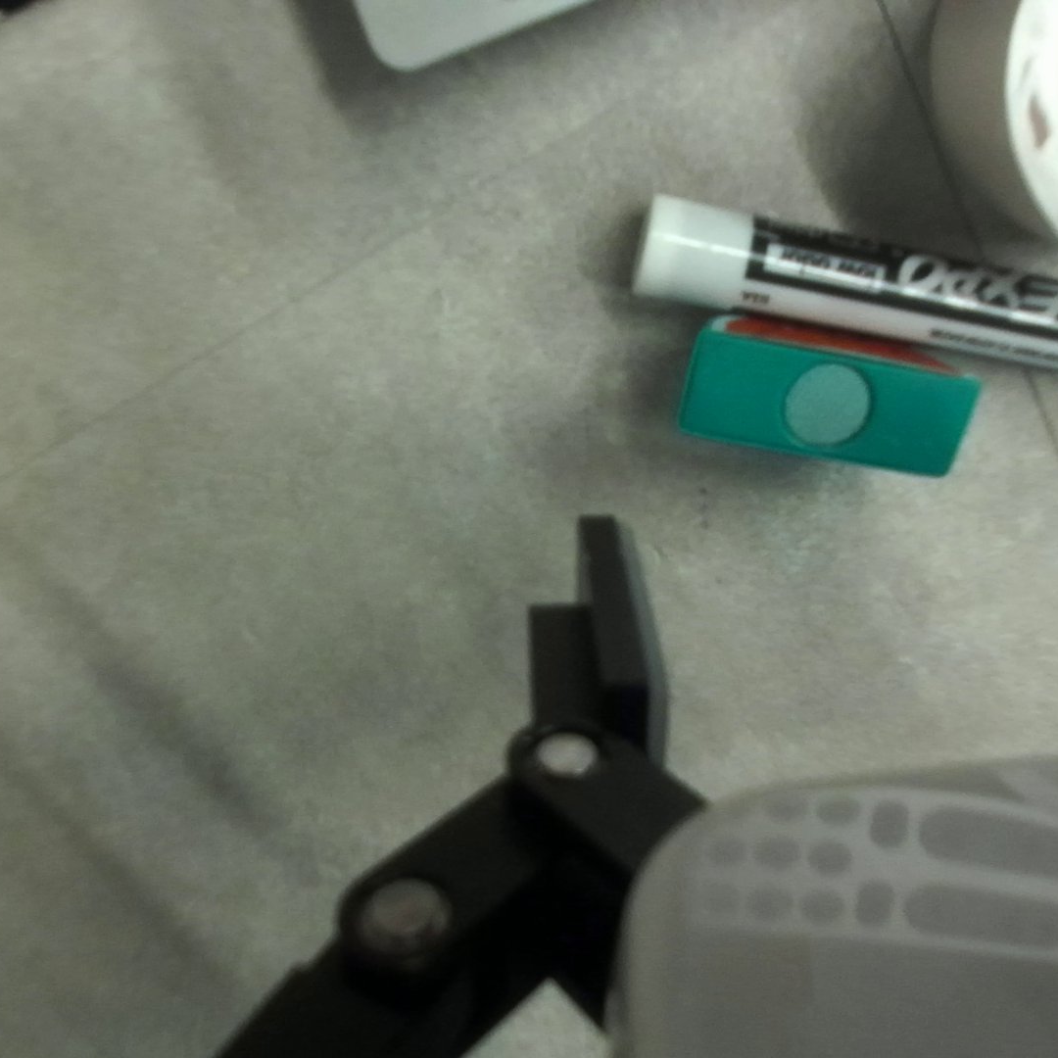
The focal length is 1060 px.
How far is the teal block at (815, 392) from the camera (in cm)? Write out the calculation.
True size: about 5.2 cm
Opposite edges: (689, 370), (971, 419)
Apparent size = sqrt((971 - 689)^2 + (419 - 370)^2) = 286 px
Distance from the camera = focal length * true size / apparent size = 1060 * 5.2 / 286 = 19.3 cm
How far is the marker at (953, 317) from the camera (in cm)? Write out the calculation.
True size: about 1.6 cm
Opposite edges: (947, 349), (964, 261)
Apparent size = sqrt((964 - 947)^2 + (349 - 261)^2) = 90 px
Distance from the camera = focal length * true size / apparent size = 1060 * 1.6 / 90 = 18.8 cm
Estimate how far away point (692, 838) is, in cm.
8.0
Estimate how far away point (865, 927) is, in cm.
7.1
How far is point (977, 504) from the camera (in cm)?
22.6
